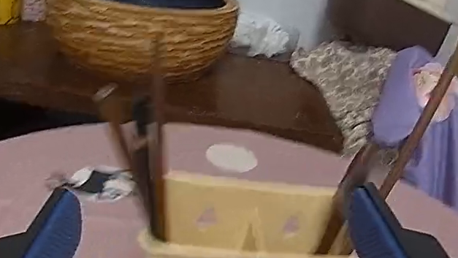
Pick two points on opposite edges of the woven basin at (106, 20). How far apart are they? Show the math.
Physical span ~ 33.9 cm
Opposite edges: (47, 20), (232, 33)
Apparent span = sqrt((232 - 47)**2 + (33 - 20)**2) = 185 px
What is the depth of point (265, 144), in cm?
66.2
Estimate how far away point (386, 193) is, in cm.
25.4
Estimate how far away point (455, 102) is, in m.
0.730
